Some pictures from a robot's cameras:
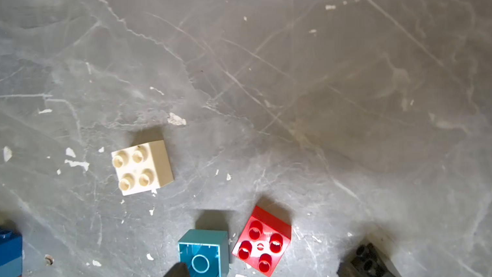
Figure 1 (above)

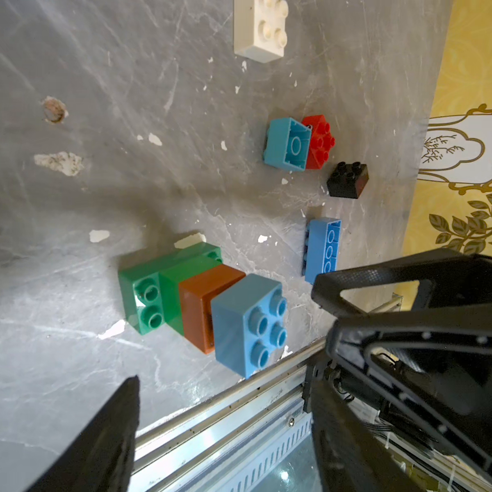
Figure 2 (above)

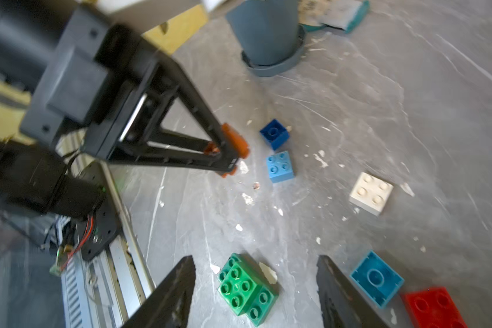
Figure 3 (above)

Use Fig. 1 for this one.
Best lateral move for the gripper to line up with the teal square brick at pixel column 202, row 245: left.
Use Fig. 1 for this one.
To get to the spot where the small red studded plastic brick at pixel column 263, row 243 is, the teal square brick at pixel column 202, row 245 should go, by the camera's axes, 0.05 metres to the right, 0.01 metres up and 0.01 metres back.
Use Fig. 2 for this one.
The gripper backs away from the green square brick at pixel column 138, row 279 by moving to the right.
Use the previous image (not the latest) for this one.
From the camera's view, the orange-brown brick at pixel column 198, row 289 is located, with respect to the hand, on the left.
